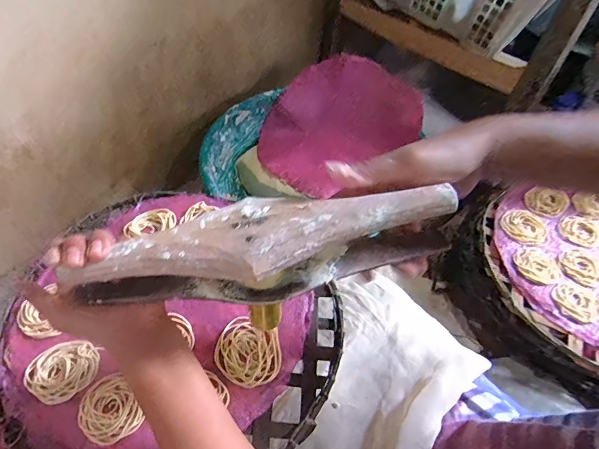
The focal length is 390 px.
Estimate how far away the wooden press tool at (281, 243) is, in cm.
30.9
